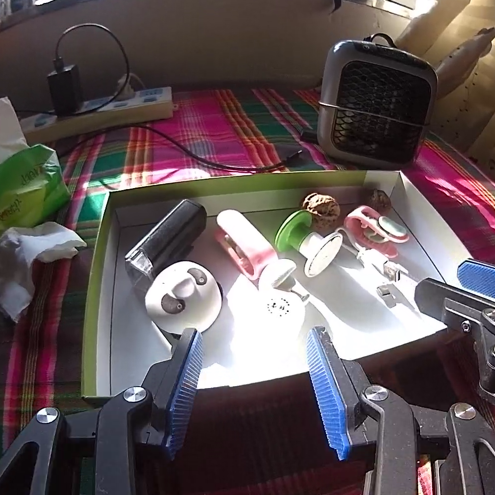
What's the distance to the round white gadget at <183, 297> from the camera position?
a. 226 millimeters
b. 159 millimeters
b. 159 millimeters

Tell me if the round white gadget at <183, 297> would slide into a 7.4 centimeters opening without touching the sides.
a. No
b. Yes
b. Yes

